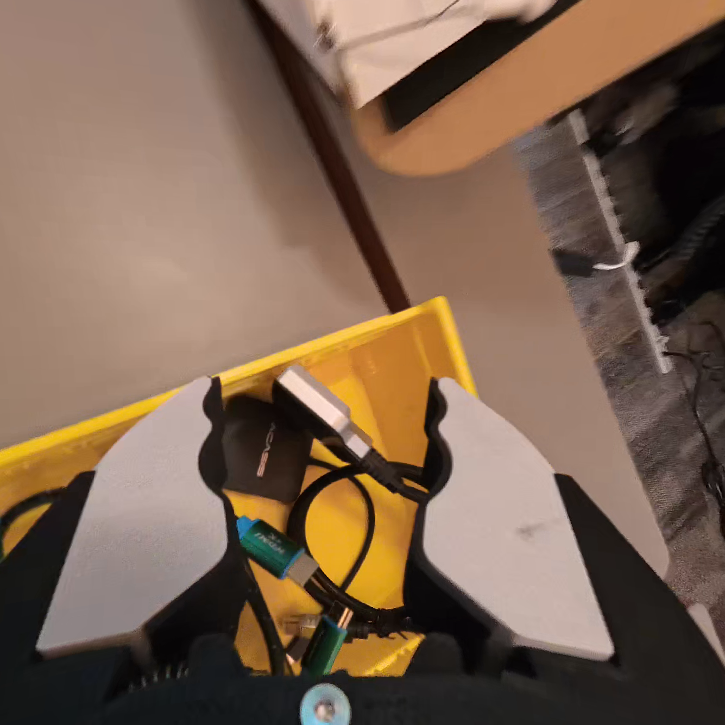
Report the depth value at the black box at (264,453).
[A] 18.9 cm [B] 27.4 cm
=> [B] 27.4 cm
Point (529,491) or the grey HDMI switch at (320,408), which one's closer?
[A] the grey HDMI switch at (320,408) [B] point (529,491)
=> [B] point (529,491)
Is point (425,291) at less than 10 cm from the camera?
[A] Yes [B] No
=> [B] No
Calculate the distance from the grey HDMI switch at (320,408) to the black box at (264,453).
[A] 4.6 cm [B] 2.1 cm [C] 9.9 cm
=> [C] 9.9 cm
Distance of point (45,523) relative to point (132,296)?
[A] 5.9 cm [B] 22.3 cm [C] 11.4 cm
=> [B] 22.3 cm
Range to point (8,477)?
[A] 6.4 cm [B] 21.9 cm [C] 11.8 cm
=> [B] 21.9 cm
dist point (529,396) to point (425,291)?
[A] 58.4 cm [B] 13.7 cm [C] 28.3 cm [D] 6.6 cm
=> [B] 13.7 cm
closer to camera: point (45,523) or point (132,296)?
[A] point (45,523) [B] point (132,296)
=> [A] point (45,523)
